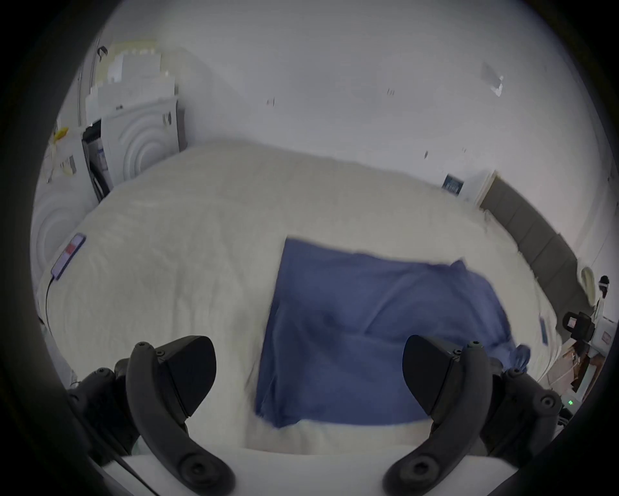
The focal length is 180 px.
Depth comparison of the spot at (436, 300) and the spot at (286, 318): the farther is the spot at (436, 300).
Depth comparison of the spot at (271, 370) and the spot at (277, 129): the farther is the spot at (277, 129).
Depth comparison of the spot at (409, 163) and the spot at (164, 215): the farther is the spot at (409, 163).
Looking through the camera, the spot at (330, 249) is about 0.39 m away.
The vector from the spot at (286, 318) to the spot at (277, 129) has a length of 1.04 m.
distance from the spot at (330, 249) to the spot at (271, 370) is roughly 0.26 m
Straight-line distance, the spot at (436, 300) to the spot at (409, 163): 0.97 m.
